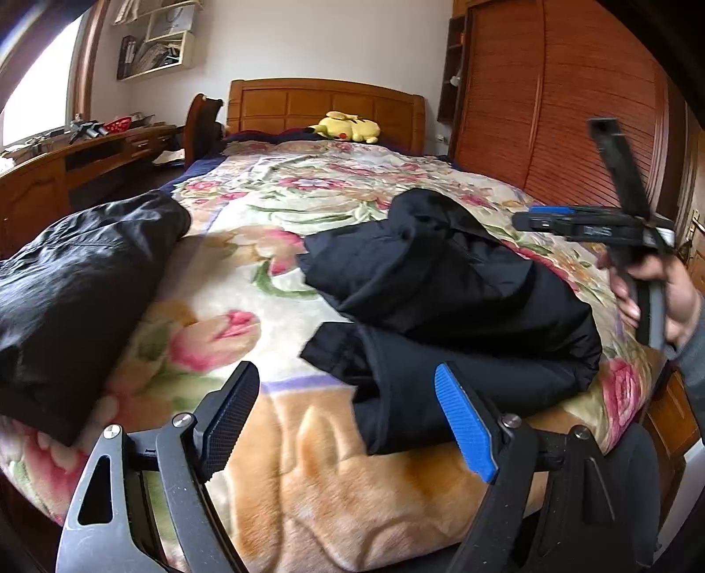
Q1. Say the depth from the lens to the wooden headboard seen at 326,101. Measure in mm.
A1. 1479 millimeters

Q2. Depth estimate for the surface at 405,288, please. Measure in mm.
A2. 158 millimeters

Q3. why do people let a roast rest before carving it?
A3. resting helps the meat hold on to its juices when it's cut.

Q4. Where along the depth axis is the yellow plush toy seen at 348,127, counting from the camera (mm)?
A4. 1439 millimeters

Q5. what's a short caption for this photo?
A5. dark clothes waiting on a bed

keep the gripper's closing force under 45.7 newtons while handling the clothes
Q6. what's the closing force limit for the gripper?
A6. 45.7 newtons

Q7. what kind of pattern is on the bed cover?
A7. big pink flowers with green leaves

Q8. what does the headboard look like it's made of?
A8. wood

